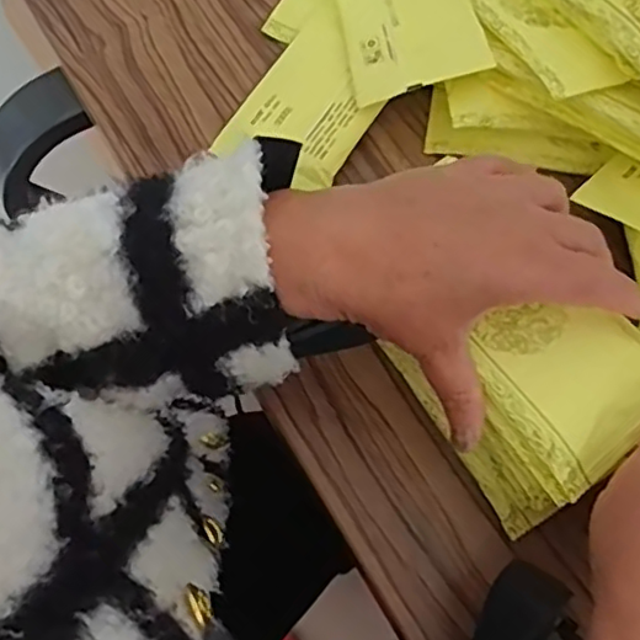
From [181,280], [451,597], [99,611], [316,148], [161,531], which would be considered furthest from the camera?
[316,148]

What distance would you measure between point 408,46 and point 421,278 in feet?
0.744

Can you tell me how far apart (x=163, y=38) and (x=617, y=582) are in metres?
0.430

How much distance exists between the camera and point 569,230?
12.64 inches

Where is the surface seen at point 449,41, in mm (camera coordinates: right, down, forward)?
(82, -176, 442)

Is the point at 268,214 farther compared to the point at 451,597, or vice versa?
the point at 451,597

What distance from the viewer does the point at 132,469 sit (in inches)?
12.21

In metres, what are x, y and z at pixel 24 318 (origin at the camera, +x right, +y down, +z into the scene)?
(-0.126, -0.001, 0.293)

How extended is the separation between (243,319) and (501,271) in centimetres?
10.9

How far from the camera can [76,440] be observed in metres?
0.264

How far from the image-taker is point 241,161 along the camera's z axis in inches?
11.51

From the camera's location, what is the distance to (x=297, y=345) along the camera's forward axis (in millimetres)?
342

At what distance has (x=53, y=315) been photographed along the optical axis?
29.2cm

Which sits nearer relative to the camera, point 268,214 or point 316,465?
point 268,214

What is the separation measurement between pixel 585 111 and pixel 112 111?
0.976 feet

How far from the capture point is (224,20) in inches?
19.38

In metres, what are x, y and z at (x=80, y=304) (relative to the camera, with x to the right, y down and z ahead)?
(-0.101, -0.007, 0.293)

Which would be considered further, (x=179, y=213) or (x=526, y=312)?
(x=526, y=312)

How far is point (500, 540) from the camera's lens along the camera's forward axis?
14.65 inches

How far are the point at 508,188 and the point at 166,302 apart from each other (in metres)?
0.157

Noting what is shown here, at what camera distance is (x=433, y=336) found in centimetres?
30.7

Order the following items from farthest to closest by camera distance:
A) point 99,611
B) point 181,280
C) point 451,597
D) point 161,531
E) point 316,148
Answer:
point 316,148 > point 451,597 > point 161,531 > point 181,280 > point 99,611

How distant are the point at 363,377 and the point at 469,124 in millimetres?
170
